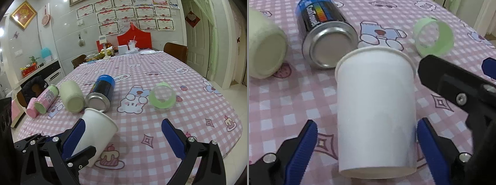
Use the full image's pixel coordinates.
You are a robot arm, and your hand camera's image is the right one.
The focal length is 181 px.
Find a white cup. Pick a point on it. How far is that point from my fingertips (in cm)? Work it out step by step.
Where the fingertips would meet: at (366, 122), depth: about 13.1 cm
White cup: at (376, 114), depth: about 10.9 cm
Forward = object depth - fingertip depth = 10.9 - 13.1 = -2.2 cm
Right of the fingertips: about 0.6 cm
Down from the fingertips: about -1.1 cm
Straight-line distance = sqrt(forward^2 + right^2 + down^2) = sqrt((-2.2)^2 + 0.6^2 + (-1.1)^2) = 2.5 cm
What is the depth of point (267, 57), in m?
0.167
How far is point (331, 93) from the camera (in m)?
0.191
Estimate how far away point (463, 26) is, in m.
0.424
